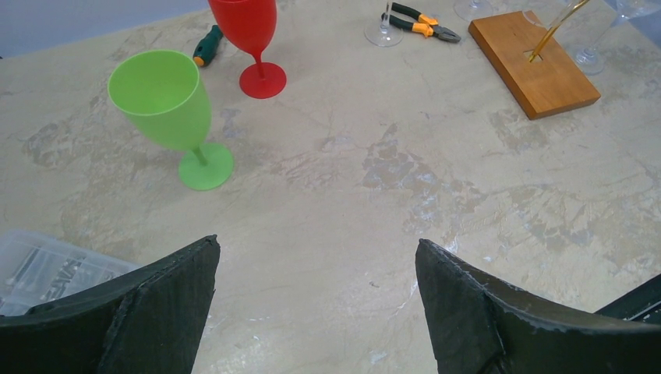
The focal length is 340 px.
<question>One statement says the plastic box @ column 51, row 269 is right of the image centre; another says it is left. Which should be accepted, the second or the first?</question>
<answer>The second.</answer>
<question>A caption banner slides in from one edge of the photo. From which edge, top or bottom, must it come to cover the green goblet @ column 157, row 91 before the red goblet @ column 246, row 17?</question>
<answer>Bottom.</answer>
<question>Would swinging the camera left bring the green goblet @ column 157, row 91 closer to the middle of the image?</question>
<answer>Yes.</answer>
